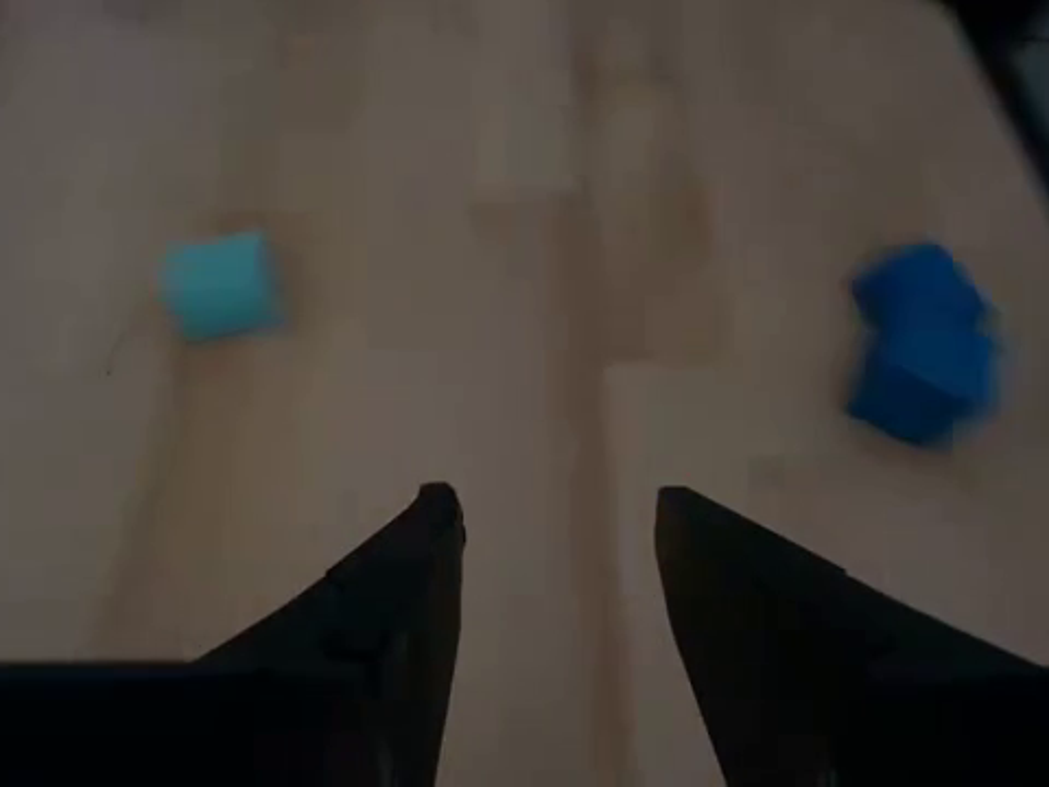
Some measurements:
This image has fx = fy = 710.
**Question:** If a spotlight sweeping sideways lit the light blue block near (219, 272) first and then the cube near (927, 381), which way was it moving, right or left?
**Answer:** right

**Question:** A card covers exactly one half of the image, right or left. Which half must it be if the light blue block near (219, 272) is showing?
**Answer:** right

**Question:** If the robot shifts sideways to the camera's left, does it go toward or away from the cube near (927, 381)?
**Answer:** away from

